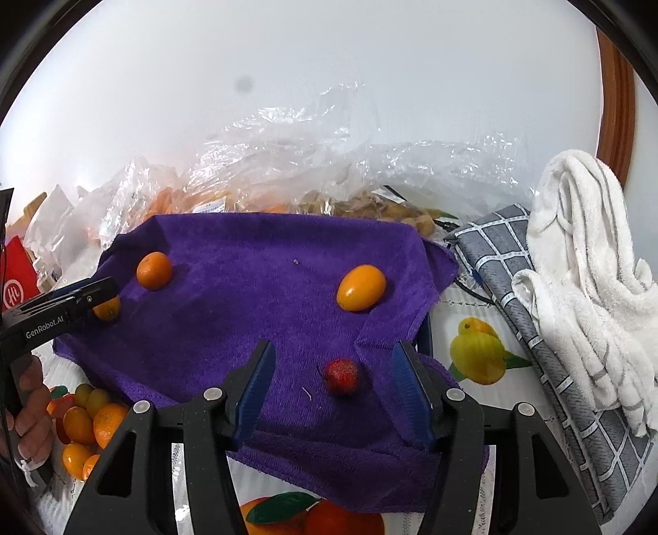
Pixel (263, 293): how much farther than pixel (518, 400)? 8.1 cm
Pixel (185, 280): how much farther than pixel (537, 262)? 4.9 cm
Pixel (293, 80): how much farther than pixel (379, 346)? 9.5 cm
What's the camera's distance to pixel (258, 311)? 19.8 cm
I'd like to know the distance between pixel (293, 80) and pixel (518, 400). 42.0 cm
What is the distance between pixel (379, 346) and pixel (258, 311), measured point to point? 9.9 cm
